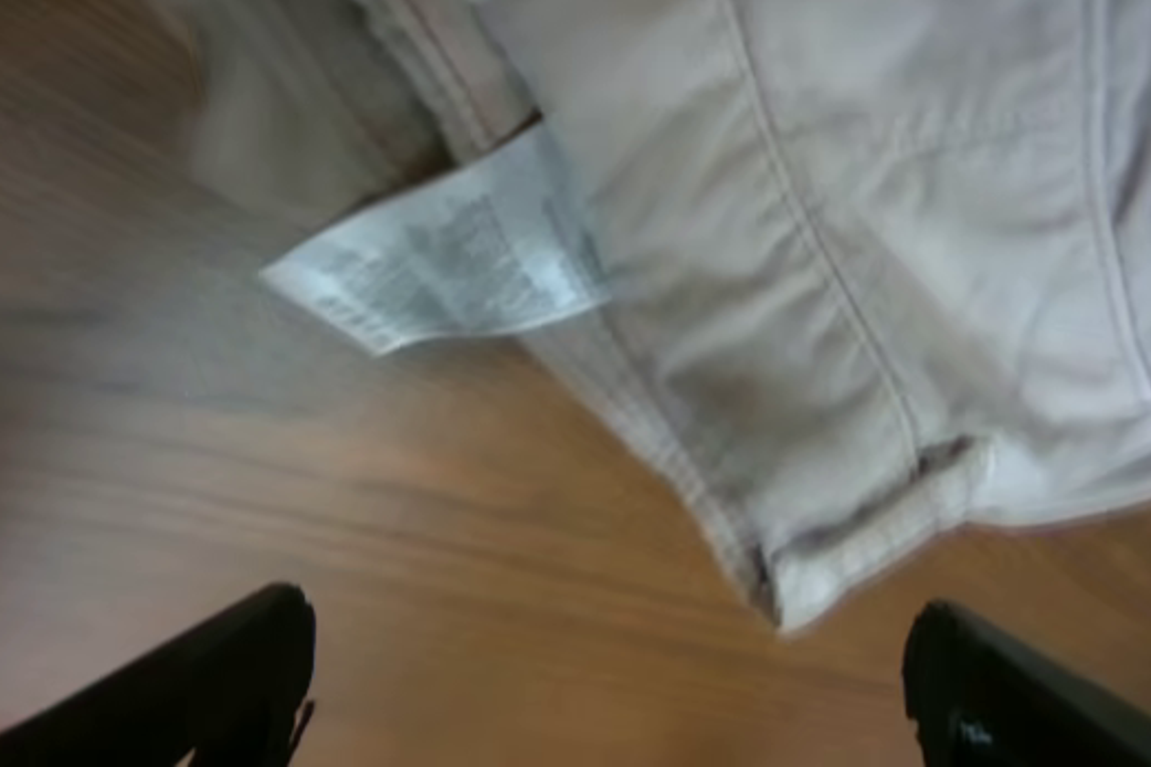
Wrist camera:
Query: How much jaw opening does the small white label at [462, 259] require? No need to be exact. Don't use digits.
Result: Four centimetres.
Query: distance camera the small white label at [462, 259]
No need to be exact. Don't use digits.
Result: Sixteen centimetres.
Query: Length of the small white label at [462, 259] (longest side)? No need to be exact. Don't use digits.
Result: Six centimetres.
